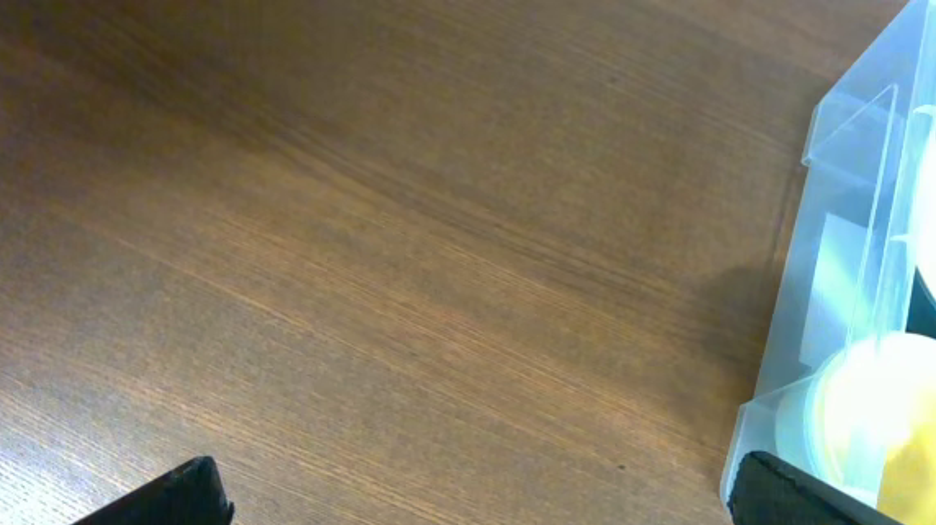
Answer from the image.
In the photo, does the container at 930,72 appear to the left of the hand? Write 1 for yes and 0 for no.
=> 0
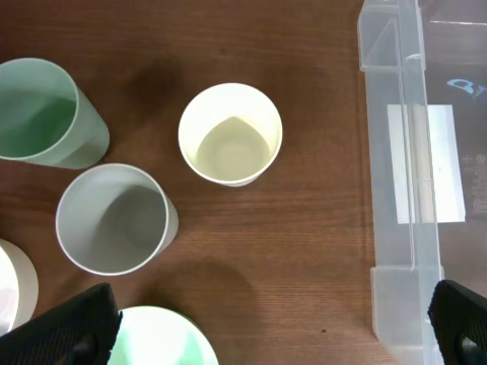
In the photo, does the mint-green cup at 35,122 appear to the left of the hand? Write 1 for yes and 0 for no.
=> 1
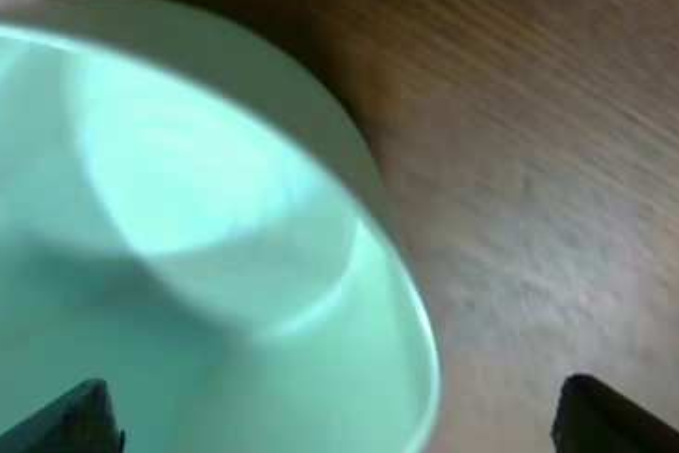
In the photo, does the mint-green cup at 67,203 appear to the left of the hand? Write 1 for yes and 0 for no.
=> 1
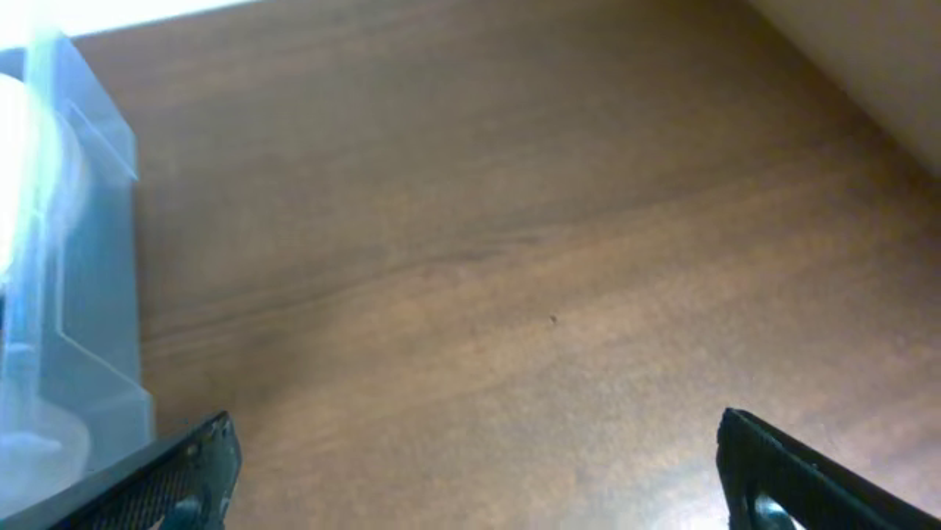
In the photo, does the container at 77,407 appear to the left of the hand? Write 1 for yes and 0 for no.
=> 1
